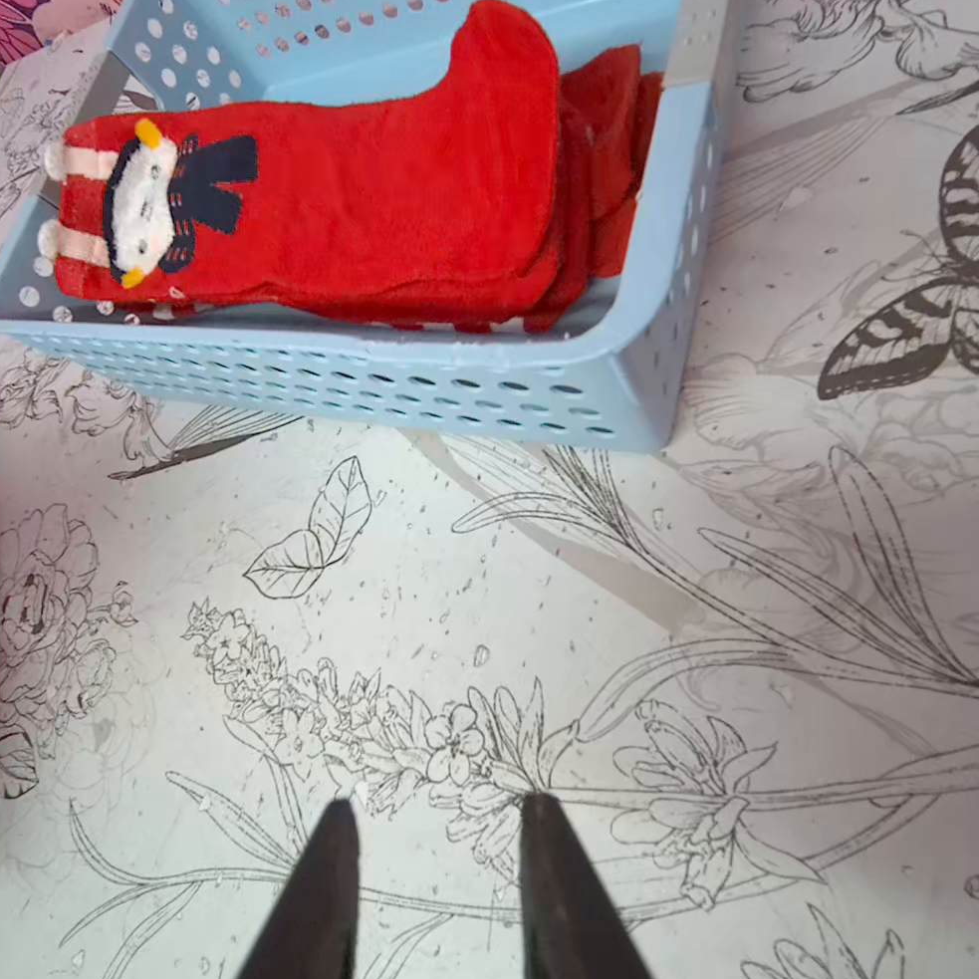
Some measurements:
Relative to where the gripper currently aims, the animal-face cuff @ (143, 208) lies 13 centimetres to the left and 5 centimetres up.
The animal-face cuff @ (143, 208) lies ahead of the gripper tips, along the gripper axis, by 25 centimetres.
